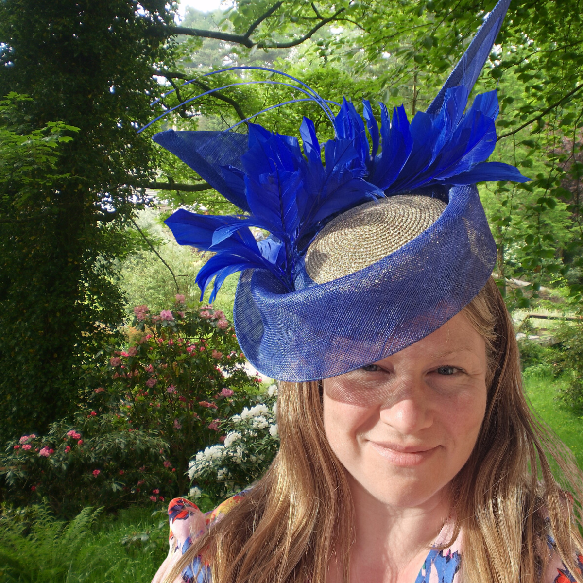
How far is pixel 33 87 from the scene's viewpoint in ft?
19.1

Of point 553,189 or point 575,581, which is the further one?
point 553,189

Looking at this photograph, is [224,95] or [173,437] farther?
[224,95]

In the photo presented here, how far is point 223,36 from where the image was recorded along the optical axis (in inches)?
320

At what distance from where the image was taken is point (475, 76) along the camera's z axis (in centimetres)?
113

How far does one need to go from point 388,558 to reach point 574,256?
10.1 ft

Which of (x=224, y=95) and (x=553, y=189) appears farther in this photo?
(x=224, y=95)

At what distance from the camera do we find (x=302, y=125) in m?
1.13

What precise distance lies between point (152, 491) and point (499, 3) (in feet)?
15.4

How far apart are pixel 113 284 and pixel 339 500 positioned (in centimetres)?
629

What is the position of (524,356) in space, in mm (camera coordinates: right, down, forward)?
(5325, 1494, 10688)

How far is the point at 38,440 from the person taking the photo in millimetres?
4617

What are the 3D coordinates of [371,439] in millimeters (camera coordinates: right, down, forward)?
(165, 303, 957)

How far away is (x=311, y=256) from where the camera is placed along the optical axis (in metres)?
1.00

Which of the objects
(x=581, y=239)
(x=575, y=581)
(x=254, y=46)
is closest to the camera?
(x=575, y=581)

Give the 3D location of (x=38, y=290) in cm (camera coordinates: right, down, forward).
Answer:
(-323, -2, 596)

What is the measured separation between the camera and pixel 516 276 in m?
4.18

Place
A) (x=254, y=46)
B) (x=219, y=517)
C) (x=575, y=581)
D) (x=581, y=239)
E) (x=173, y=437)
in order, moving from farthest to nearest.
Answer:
(x=254, y=46) > (x=173, y=437) > (x=581, y=239) > (x=219, y=517) > (x=575, y=581)

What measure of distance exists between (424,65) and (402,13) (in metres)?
2.55

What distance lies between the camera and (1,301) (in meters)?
5.91

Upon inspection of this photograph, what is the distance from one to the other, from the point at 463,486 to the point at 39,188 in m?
6.02

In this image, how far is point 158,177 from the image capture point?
9.34 metres

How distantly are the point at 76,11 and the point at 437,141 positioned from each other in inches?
266
